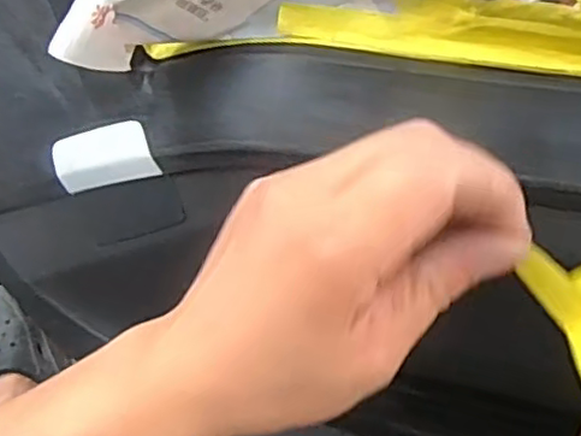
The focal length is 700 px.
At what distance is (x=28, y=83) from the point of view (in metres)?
0.455

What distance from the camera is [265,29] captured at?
0.330m

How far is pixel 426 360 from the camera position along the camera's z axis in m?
0.502

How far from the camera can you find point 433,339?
0.504 m

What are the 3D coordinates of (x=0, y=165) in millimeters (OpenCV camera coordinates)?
(-228, -41, 523)

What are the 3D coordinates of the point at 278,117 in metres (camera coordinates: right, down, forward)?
(-0.008, -0.046, 0.332)

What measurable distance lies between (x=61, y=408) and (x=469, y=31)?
0.728 feet

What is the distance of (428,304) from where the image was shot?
0.751 ft

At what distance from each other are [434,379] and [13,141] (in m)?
0.346

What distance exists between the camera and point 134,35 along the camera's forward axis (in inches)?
12.39

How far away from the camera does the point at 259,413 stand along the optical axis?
237 mm

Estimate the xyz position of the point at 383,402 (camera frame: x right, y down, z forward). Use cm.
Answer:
(6.3, 13.1, 50.1)

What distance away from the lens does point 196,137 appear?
351mm

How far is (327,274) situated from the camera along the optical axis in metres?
0.204

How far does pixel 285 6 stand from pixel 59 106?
7.21 inches
